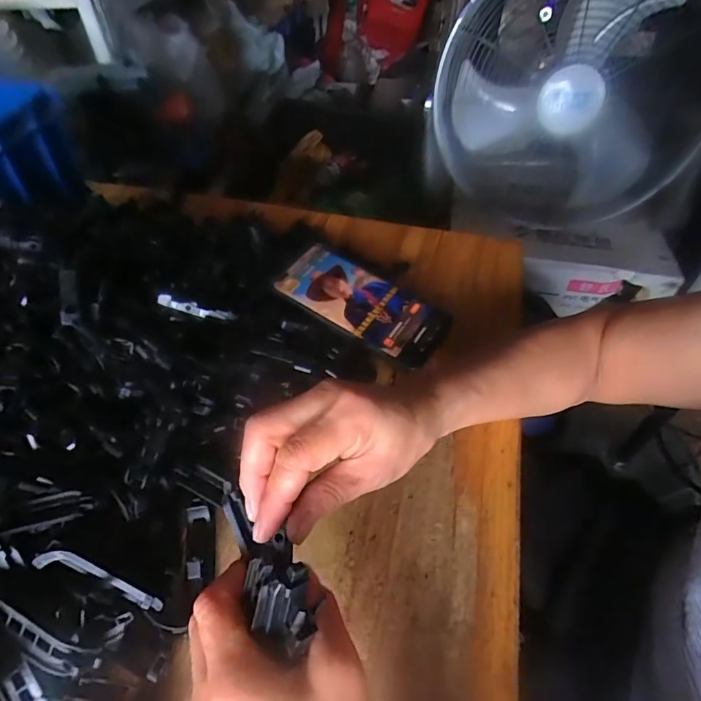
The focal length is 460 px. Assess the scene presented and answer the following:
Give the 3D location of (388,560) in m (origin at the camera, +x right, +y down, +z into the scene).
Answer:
(0.025, 0.139, 0.302)

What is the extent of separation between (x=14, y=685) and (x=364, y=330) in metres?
0.318

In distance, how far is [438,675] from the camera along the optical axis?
0.851 feet

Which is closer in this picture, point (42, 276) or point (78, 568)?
point (78, 568)

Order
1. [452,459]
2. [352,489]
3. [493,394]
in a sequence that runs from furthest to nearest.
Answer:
[452,459] → [493,394] → [352,489]

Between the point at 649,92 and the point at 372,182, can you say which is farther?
the point at 372,182

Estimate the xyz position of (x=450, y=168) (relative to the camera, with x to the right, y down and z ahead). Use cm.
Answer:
(20.1, -36.9, 92.6)

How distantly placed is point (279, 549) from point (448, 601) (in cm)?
12.8

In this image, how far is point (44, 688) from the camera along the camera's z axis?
0.236 metres

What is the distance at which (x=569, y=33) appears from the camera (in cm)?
62.8

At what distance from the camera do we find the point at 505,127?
0.817m

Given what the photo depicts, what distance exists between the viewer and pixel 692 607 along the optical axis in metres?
0.244

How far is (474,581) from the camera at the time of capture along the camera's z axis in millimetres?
292

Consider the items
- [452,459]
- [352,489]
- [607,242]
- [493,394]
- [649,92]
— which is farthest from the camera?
[607,242]

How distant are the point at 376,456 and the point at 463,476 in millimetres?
124

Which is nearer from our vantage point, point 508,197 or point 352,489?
point 352,489

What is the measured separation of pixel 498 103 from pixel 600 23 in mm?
169

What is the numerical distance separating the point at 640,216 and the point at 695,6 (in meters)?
0.323

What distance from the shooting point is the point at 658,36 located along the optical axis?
670 millimetres

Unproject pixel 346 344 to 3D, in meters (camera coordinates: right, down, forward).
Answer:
(-0.003, -0.005, 0.402)

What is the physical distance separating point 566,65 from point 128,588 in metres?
0.807

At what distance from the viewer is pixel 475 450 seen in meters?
0.348

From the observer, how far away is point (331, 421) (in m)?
0.226
